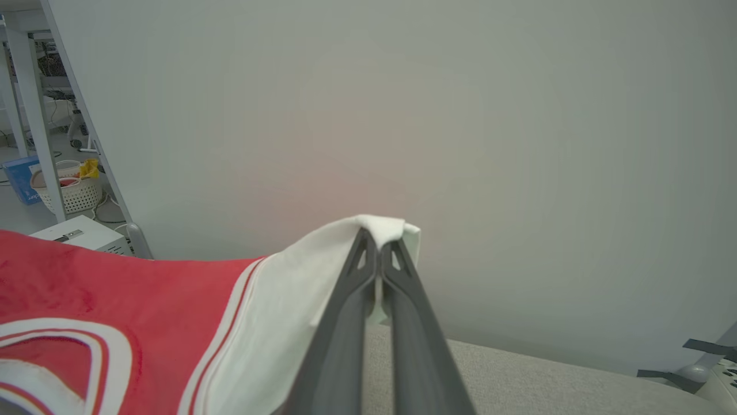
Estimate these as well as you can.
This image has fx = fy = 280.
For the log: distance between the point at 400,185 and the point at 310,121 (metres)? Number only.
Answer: 0.142
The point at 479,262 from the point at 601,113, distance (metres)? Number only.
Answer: 0.224
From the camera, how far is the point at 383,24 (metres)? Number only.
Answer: 0.293
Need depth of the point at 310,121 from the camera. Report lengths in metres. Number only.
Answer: 0.364
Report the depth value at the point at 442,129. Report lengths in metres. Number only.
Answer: 0.325
